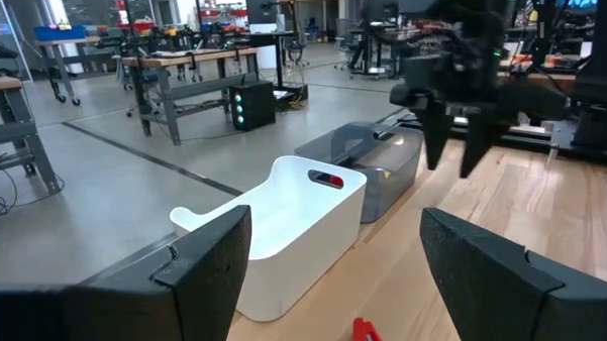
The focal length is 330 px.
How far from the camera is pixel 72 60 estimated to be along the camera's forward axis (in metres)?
5.349

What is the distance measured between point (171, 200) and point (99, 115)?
10.679 feet

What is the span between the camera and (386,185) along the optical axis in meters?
0.437

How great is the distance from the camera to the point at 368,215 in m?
0.440

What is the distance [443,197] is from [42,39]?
6.250 meters

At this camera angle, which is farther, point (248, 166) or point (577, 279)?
point (248, 166)

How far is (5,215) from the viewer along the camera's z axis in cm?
226.1

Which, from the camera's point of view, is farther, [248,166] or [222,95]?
[222,95]

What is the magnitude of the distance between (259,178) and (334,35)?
4.156 m

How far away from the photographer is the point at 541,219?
16.69 inches

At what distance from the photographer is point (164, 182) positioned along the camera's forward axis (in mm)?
2627

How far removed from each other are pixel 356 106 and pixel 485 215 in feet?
13.792

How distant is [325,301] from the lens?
322 millimetres

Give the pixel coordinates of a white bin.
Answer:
(290, 223)

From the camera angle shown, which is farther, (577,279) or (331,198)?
(331,198)

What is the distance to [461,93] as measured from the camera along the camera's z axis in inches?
12.91

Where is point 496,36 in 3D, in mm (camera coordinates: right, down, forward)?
(192, -133, 317)

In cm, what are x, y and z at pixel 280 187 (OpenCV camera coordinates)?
(-3.2, 2.3, 45.2)
